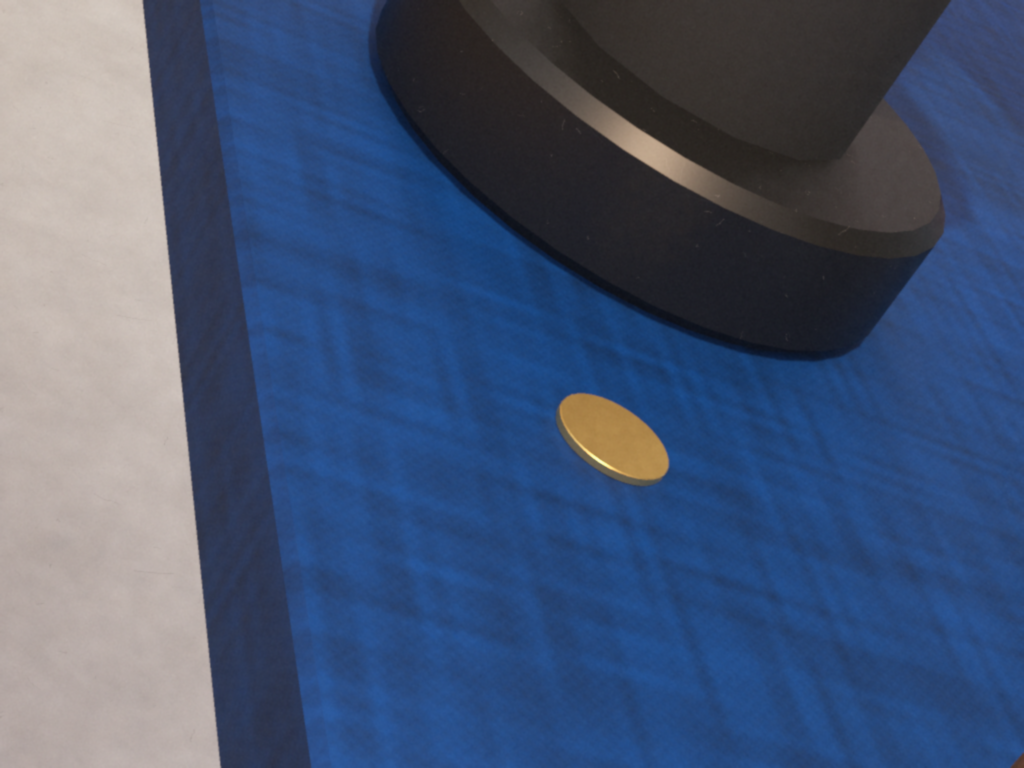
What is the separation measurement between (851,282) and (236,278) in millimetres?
145

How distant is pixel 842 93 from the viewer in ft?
1.546

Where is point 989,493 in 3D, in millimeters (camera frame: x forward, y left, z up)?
(482, -106, -24)

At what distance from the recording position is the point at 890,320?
53.1cm

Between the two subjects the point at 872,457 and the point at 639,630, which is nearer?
the point at 639,630

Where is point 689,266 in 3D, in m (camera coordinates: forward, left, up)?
(0.455, -0.037, 0.025)

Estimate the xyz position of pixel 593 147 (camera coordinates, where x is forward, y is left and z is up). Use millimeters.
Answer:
(446, -17, 49)

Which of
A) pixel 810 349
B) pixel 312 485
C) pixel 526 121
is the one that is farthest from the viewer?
pixel 810 349

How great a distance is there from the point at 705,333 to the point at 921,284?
0.371 ft

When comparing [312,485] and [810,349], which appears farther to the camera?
[810,349]

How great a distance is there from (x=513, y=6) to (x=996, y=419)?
6.08 inches

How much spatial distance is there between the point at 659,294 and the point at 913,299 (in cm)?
11.6

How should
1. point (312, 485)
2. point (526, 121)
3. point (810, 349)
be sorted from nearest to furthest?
point (312, 485) < point (526, 121) < point (810, 349)

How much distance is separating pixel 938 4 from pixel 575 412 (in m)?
0.134

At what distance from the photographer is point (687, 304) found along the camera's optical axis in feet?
1.510

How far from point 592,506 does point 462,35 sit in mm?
121

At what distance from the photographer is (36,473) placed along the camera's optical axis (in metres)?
1.428

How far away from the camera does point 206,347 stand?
15.74 inches

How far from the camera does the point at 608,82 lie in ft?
1.502

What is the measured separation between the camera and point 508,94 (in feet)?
1.485

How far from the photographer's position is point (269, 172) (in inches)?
16.84

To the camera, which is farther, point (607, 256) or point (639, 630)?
point (607, 256)

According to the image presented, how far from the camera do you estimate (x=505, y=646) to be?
0.344 metres
